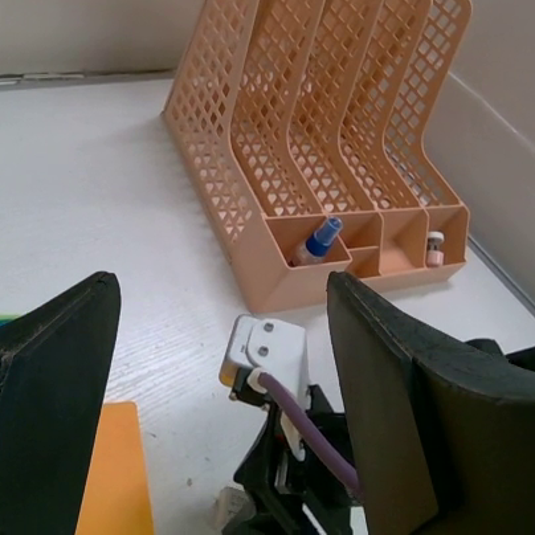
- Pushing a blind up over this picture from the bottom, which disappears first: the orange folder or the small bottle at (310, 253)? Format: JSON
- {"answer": "the orange folder"}
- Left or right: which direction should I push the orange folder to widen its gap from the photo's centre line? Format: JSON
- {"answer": "left"}
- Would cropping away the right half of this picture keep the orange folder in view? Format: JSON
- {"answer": "yes"}
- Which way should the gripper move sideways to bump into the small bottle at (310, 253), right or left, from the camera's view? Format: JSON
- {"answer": "right"}
